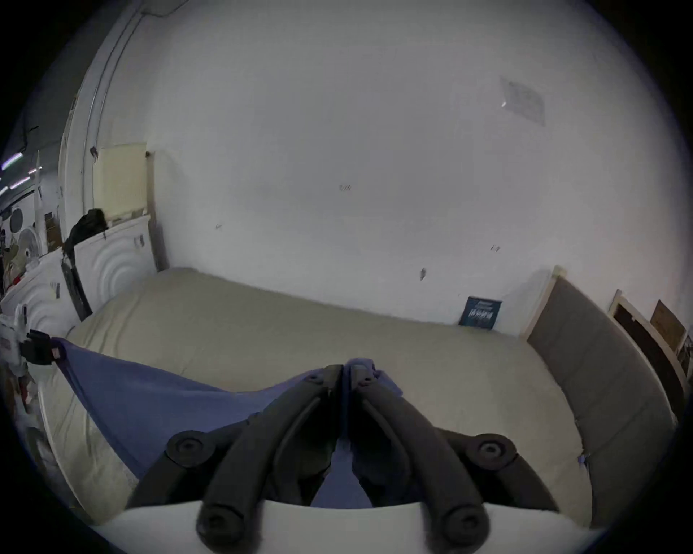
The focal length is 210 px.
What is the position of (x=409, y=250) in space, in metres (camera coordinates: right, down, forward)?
(0.232, -0.099, 0.737)

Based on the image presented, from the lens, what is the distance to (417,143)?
1.894ft

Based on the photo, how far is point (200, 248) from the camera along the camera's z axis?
37.68 inches

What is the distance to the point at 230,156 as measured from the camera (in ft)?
2.359

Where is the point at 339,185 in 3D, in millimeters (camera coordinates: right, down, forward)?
(-28, -332, 695)

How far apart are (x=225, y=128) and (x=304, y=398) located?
3.529 feet

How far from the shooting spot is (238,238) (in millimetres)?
873

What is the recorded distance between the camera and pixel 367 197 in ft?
2.271

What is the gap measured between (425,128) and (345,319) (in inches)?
29.57

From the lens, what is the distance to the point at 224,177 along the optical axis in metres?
0.765

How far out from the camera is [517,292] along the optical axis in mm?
689

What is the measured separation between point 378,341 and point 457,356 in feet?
0.906

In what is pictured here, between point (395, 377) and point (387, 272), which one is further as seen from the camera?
point (387, 272)

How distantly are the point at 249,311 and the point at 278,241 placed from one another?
31.4 centimetres

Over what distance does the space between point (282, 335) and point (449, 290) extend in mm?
651

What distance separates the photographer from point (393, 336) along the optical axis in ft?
2.245

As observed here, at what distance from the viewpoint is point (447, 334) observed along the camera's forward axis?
27.68 inches

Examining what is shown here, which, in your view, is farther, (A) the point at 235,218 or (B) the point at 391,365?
(A) the point at 235,218

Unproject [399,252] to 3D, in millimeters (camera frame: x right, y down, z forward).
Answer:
(198, -93, 747)

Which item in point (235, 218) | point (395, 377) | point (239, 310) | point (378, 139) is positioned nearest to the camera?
point (395, 377)

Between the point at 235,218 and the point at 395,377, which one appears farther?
the point at 235,218

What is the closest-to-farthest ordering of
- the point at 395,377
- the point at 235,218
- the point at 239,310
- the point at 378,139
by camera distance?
the point at 395,377 → the point at 378,139 → the point at 239,310 → the point at 235,218

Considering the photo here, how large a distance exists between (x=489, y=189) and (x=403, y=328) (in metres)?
0.608
